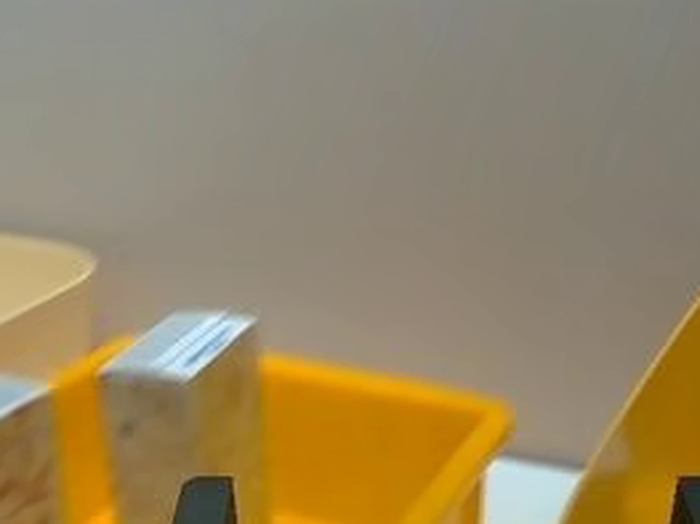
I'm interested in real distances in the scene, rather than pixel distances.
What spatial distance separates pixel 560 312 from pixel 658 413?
0.159 metres

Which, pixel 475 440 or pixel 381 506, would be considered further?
pixel 381 506

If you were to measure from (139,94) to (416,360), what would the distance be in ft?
0.639

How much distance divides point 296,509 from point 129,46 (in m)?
0.246

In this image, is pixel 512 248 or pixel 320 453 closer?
pixel 320 453

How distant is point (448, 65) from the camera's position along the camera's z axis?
0.478 metres

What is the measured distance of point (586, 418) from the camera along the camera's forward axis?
502 millimetres

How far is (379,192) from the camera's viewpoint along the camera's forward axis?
19.97 inches

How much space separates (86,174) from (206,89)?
0.292 feet

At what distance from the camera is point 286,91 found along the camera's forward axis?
51.0cm

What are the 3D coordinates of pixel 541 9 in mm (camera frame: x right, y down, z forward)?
(84, -110, 456)

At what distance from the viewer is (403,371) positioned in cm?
53.0

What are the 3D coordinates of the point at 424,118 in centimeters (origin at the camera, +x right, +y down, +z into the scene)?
(3.5, -6.6, 48.8)

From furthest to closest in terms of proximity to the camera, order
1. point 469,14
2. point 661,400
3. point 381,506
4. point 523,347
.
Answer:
point 523,347 > point 469,14 > point 381,506 > point 661,400

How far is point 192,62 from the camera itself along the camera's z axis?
0.523 metres

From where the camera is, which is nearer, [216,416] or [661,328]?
[216,416]

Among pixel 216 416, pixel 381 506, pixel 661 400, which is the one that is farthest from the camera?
pixel 381 506

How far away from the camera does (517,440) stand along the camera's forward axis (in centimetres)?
51.8

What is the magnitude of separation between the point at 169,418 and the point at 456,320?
200mm

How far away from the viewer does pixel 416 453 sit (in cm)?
41.7

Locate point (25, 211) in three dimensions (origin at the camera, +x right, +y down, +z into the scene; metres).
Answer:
(-0.179, -0.028, 0.589)

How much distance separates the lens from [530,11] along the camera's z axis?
0.458 m

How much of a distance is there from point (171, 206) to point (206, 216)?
20 mm
